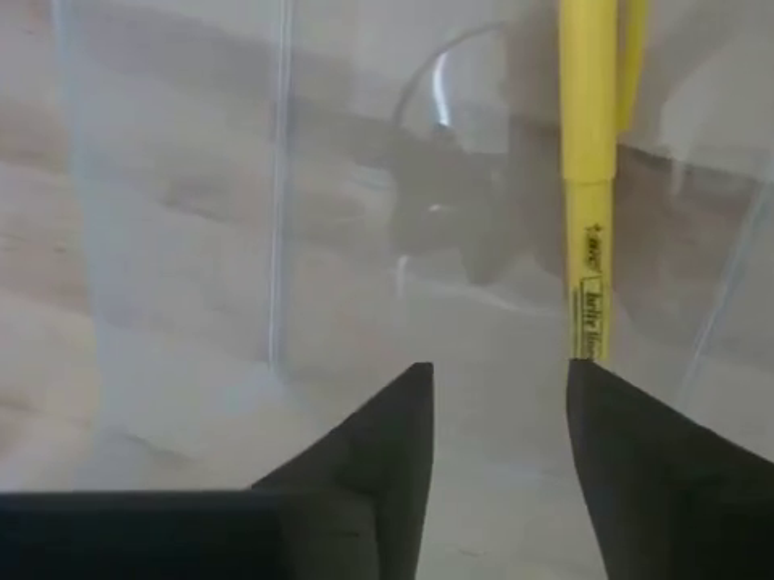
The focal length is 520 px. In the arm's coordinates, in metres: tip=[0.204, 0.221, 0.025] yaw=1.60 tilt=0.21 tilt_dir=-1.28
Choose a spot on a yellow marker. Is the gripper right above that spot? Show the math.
Yellow marker: pixel (599, 91)
Going straight down, the gripper lands at: (520, 307)
Error right in the picture ≈ 0.015 m
Error up in the picture ≈ 0.057 m
Picture right, in the arm's axes = (cos(yaw), sin(yaw)) = (cos(1.60), sin(1.60)) = (-0.029, 1.000)
Picture up, in the arm's axes = (-sin(yaw), cos(yaw)) = (-1.000, -0.029)
Move = error right × picture right + error up × picture up = 0.015 × (-0.029, 1.000) + 0.057 × (-1.000, -0.029) = (-0.057, 0.013) m
New position = tip + move = (0.204, 0.221) + (-0.057, 0.013) = (0.147, 0.234) m
Distance to move = √((-0.057)² + 0.013²) = 0.058 m
Lined up (within 0.02 m)? 0.058 ≥ 0.02, so no
